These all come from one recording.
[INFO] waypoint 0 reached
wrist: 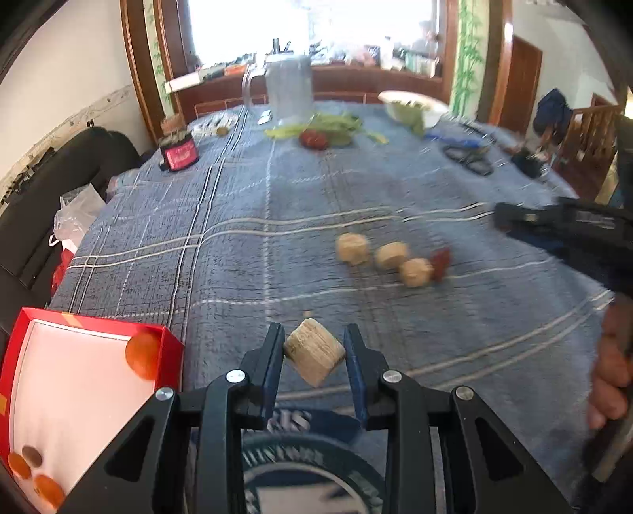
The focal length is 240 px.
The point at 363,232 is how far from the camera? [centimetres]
21.5
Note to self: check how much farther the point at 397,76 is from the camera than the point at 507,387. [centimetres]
53.4
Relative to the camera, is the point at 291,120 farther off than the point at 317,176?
Yes
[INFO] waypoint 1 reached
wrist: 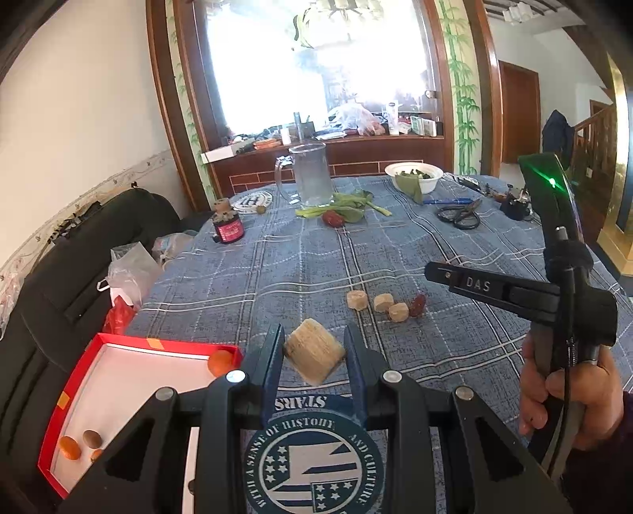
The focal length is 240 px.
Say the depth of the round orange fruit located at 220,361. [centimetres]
21.9
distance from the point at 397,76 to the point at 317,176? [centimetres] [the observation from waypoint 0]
76.2
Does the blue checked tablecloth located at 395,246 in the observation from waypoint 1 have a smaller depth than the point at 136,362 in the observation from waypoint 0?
No
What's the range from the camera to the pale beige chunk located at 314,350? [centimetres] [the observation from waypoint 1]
10.6
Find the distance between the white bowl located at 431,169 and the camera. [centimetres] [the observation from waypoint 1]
55.4
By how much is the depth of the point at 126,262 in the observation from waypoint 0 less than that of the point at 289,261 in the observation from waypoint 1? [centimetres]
18.0
